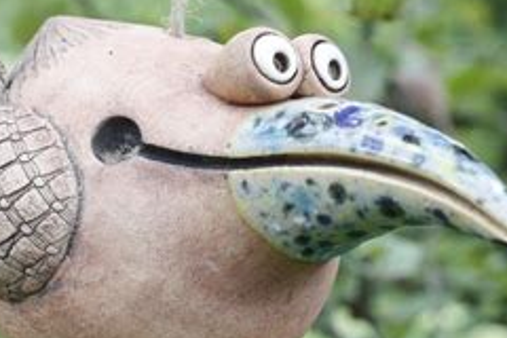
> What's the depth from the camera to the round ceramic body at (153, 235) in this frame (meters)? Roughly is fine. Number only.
0.79
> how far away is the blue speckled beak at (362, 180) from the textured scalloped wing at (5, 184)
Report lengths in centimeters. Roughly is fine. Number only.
13
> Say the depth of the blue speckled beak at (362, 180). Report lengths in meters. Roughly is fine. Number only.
0.74
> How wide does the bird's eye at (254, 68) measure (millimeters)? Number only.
25
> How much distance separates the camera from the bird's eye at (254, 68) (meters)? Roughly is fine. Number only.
0.78
